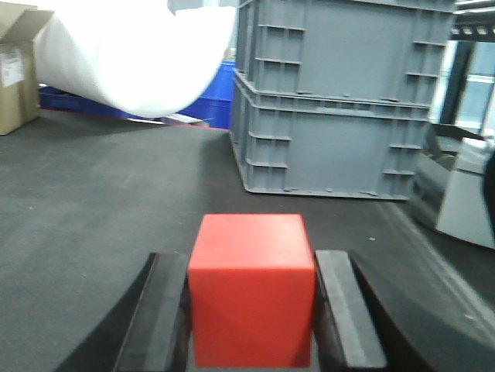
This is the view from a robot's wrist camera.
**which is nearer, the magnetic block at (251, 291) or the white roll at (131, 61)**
That's the magnetic block.

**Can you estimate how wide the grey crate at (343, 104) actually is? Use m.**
It's about 0.217 m across.

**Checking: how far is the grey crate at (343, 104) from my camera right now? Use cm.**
About 81.7 cm from the camera.

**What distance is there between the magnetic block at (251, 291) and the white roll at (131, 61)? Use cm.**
It's about 119.7 cm.

